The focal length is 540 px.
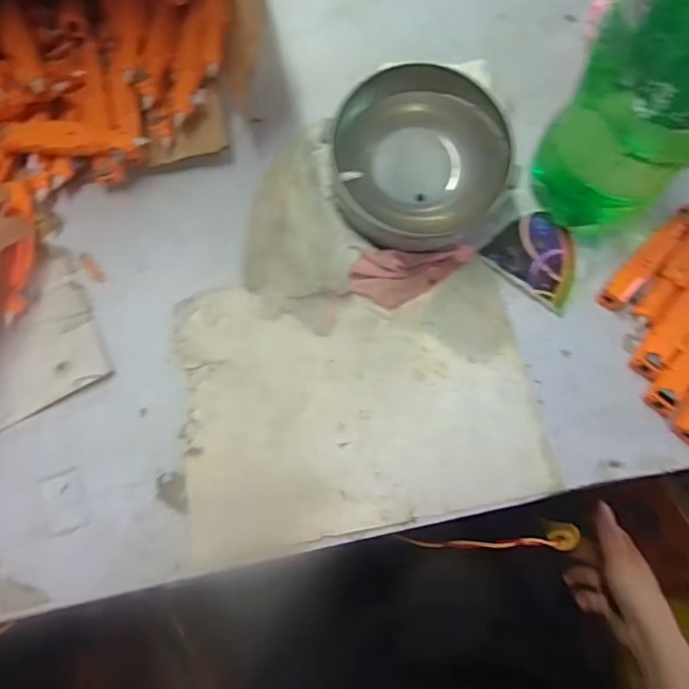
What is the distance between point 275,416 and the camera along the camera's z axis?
1.383 feet

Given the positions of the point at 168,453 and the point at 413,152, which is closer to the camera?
the point at 168,453

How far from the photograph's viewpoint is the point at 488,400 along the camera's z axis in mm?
433

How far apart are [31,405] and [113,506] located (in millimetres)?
102

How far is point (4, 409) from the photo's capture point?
0.41 meters

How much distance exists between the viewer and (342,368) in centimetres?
43.2

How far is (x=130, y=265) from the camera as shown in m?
0.45

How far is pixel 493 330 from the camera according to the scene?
44.8 centimetres

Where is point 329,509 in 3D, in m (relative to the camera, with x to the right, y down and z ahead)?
(-0.011, 0.123, 0.406)

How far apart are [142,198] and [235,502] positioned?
275mm

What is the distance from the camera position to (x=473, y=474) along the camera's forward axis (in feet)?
1.35

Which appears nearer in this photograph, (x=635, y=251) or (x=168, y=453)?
(x=168, y=453)

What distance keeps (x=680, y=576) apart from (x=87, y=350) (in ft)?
2.87

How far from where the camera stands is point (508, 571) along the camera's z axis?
47.7 centimetres

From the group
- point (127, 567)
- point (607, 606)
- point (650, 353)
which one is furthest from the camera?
point (607, 606)

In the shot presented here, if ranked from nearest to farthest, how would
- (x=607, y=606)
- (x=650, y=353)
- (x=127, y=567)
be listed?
(x=127, y=567) → (x=650, y=353) → (x=607, y=606)

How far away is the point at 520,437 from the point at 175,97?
15.50 inches

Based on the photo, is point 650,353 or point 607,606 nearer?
point 650,353

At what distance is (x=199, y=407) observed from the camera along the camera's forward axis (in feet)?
1.37

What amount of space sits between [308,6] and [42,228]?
348mm

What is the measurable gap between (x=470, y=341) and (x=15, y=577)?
376 mm

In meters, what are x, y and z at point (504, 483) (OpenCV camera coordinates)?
(0.119, 0.103, 0.412)

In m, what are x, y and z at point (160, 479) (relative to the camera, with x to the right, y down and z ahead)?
(-0.137, 0.100, 0.400)
